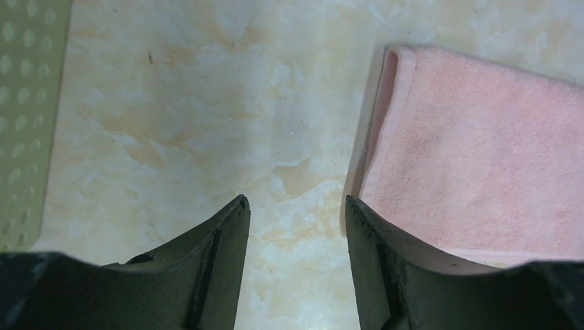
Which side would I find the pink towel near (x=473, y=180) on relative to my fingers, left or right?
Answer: right
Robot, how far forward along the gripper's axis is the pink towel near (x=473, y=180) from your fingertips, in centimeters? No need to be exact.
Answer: roughly 8 cm
